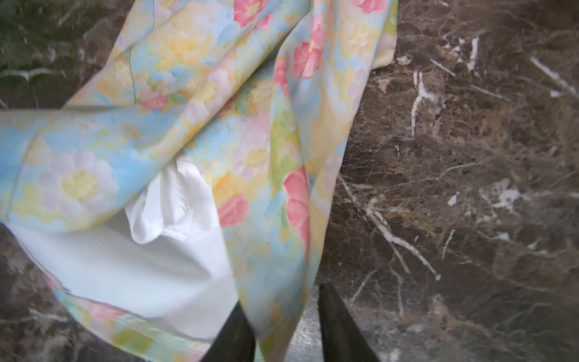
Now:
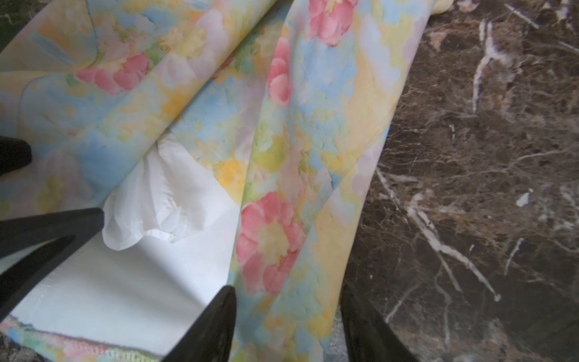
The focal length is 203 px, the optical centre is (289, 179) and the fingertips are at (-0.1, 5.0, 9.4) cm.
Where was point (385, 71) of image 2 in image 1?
[336, 103]
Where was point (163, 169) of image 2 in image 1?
[179, 181]
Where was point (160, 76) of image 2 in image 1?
[186, 115]
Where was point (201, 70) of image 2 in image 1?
[213, 111]
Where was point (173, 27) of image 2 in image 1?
[190, 79]
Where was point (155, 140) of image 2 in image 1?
[172, 158]
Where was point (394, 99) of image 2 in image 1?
[345, 123]
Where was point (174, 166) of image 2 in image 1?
[189, 180]
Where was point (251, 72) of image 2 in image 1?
[245, 112]
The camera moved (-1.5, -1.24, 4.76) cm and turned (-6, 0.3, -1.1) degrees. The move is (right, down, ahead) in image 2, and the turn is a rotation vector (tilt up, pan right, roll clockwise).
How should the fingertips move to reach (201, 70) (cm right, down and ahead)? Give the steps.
Match in image 1: (213, 111)
Lens distortion: small, but non-square pixels can throw off triangulation
Estimated depth ≈ 12.4 cm
Right of the camera ≈ -5.4 cm
Down from the camera ≈ -6.2 cm
From the fingertips = (right, down, depth) - fingertips = (-5.4, -6.2, 12.4) - (-0.1, 5.0, 9.4) = (-5.3, -11.2, 3.0) cm
If I closed now, would that point be between the fingertips? no
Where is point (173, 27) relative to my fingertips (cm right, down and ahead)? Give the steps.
Match in image 1: (190, 79)
Lens distortion: small
Without the rotation = (190, 79) rotated by (6, -0.3, 1.1) degrees = (185, 49)
Shift in y = 49 - 27 = 22 px
Pixels from centre = 49 - 179 = -130 px
Depth = (focal length · move down - pixels from centre · move ahead) / shift = (203 · (-1.24) - (-130) · 4.76) / 22 = (-251.72 - (-618.8)) / 22 = 367.08 / 22 = 16.7 cm
Right of the camera ≈ -9.6 cm
Down from the camera ≈ -11.8 cm
From the fingertips = (right, down, depth) - fingertips = (-9.6, -11.8, 16.7) - (-0.1, 5.0, 9.4) = (-9.5, -16.8, 7.3) cm
If I closed now, would that point be between the fingertips? no
